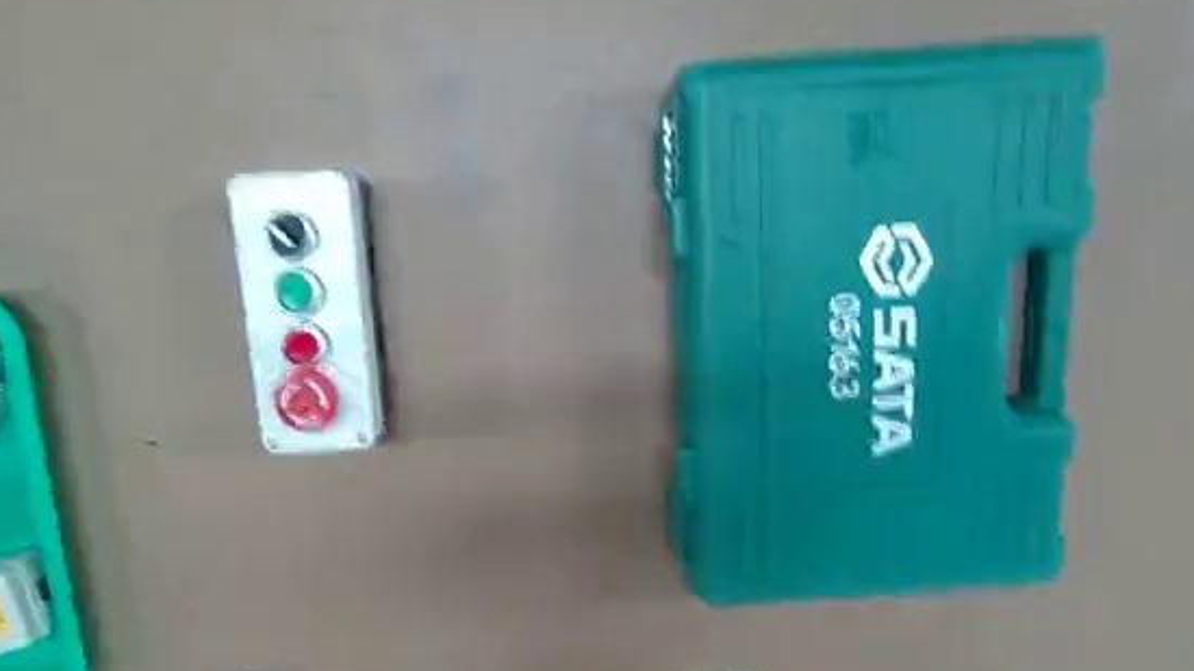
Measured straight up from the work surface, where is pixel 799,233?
It's 7.1 centimeters up.

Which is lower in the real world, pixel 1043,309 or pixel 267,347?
It's pixel 1043,309.

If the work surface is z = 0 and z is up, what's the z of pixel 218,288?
It's 0.0 centimeters up.

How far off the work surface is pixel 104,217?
Its height is 0.0 centimeters.

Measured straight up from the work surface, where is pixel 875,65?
Its height is 6.7 centimeters.

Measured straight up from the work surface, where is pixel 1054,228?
It's 6.8 centimeters up.

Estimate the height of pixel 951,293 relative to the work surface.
It's 7.1 centimeters up.

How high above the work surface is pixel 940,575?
Its height is 7.5 centimeters.

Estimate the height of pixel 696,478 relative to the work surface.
It's 6.8 centimeters up.

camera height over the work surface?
The camera is at 58.6 centimeters.

